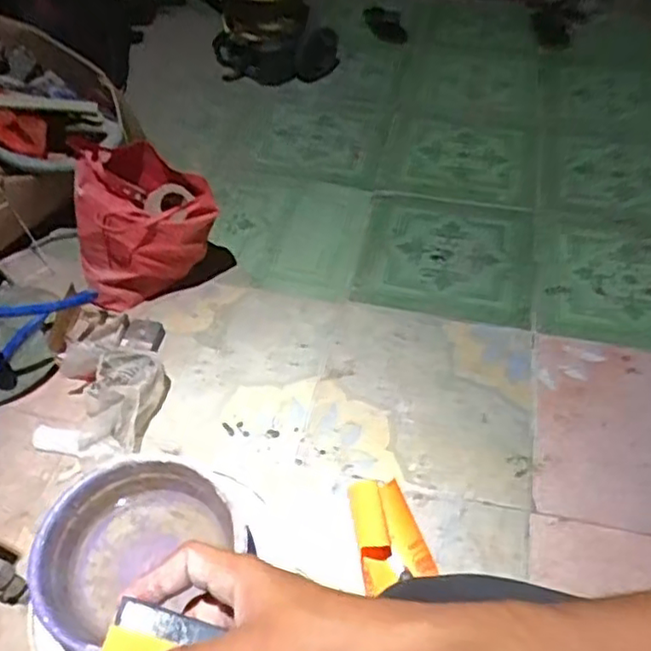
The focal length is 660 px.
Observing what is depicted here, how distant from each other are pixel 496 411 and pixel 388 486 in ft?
0.860

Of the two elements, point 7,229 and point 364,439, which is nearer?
point 364,439

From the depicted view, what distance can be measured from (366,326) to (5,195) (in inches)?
30.54

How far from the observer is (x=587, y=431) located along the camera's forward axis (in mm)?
1168

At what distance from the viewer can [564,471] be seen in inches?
43.97

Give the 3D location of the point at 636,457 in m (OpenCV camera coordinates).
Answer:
(0.533, 0.226, 1.127)

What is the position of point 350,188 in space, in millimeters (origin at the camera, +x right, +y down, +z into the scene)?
(63, -345, 1660)

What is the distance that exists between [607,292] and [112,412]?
1.015m

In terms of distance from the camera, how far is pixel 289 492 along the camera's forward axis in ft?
3.653

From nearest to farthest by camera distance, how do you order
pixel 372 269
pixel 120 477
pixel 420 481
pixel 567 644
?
1. pixel 567 644
2. pixel 120 477
3. pixel 420 481
4. pixel 372 269

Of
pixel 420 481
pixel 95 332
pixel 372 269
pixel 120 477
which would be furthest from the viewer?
pixel 372 269

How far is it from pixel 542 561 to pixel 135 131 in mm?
1296

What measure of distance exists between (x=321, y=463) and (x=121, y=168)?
707mm

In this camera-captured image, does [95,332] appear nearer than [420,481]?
No

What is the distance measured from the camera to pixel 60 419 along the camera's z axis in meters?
1.184

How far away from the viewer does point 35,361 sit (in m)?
1.294

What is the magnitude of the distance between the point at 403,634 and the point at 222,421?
0.913 m

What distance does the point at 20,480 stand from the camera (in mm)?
1122

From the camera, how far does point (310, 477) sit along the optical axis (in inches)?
44.30

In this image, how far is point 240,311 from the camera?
1.377 meters

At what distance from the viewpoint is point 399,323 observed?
136.3 centimetres

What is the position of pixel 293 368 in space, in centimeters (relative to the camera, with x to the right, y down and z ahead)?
(-6.2, 8.3, 127.0)

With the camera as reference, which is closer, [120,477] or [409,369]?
[120,477]
